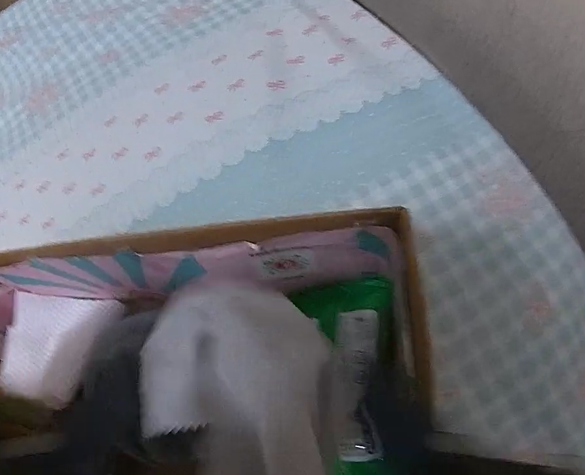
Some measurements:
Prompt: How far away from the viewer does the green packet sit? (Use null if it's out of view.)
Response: 20.6 cm

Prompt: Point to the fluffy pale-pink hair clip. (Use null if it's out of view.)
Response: null

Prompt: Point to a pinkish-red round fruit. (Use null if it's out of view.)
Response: null

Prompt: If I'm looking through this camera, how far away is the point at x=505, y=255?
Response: 25.5 cm

